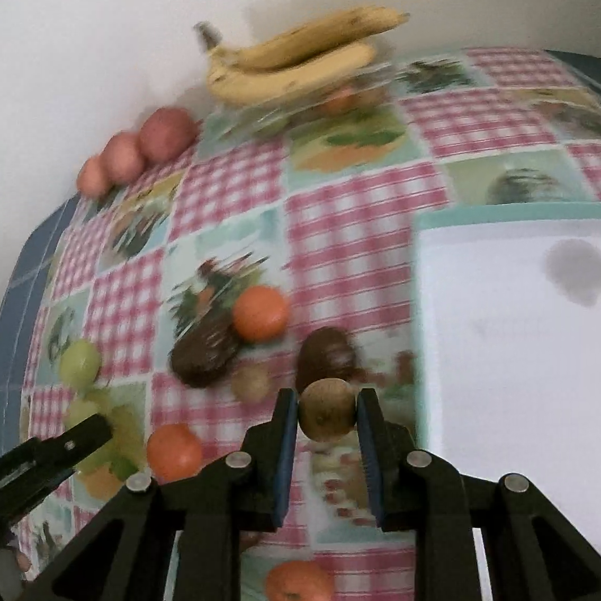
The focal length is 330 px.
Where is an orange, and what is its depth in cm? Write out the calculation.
Pixel: (260, 312)
Endpoints: (232, 315), (290, 312)
Size in pixels = √((290 − 232)² + (315 − 312)²) = 58 px
Real size ≈ 3.5 cm
Distance from the camera = focal length × real size ÷ size in pixels = 330 × 3.5 ÷ 58 = 19.9 cm
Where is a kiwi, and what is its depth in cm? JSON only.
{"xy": [328, 410], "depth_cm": 11.3}
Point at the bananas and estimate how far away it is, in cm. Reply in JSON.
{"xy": [297, 64], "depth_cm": 26.0}
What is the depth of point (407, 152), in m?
0.23
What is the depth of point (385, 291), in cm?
19.9
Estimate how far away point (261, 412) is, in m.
0.19
